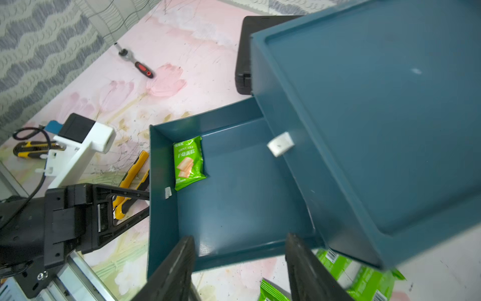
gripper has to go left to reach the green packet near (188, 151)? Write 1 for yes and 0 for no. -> 1
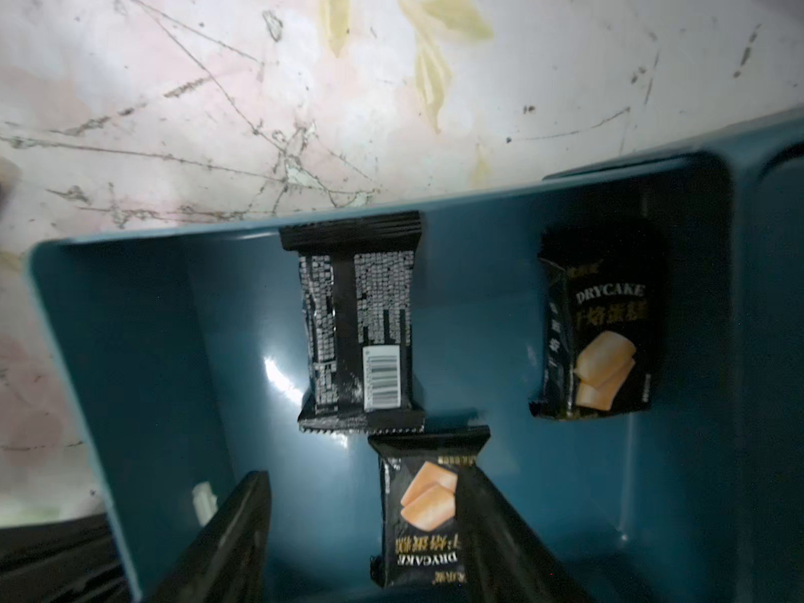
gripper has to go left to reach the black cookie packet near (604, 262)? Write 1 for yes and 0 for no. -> 0
